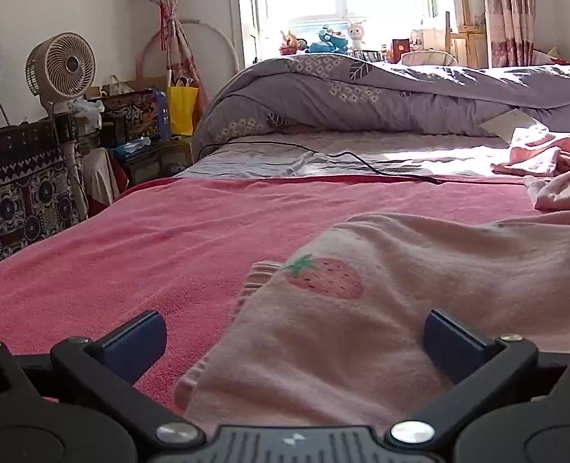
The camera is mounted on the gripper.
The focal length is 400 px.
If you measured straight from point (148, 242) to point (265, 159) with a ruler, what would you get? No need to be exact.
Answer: roughly 484 millimeters
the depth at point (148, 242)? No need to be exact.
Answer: roughly 358 millimeters
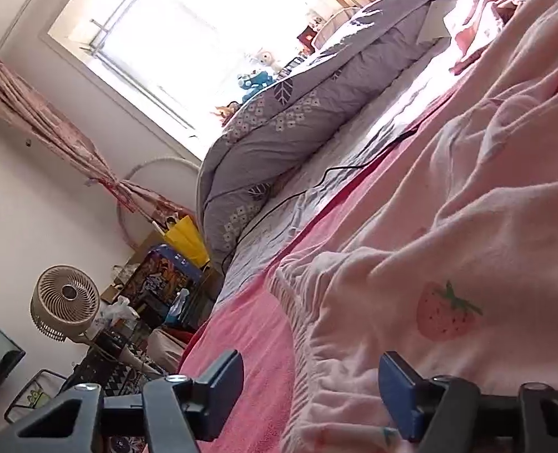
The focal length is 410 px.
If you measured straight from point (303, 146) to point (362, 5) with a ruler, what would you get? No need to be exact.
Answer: roughly 1779 millimeters
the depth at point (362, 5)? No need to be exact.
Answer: roughly 2330 millimeters
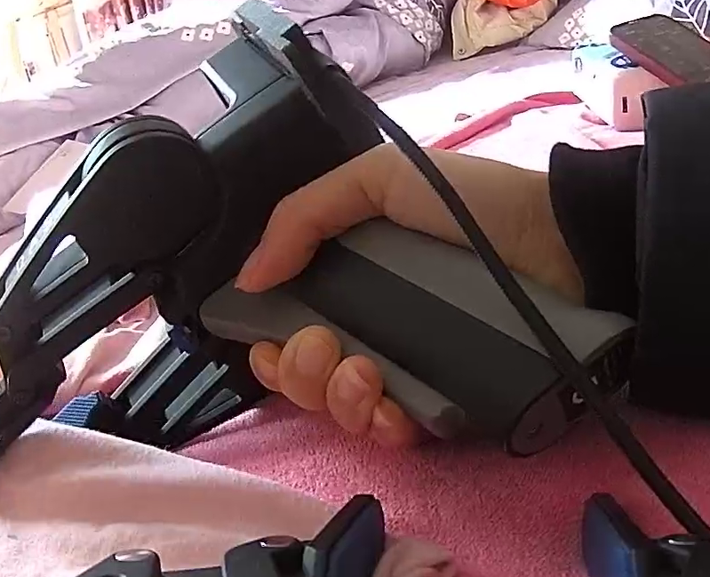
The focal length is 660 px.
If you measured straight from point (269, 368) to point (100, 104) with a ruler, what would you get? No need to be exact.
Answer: roughly 878 millimeters
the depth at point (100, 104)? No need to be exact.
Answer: roughly 934 millimeters
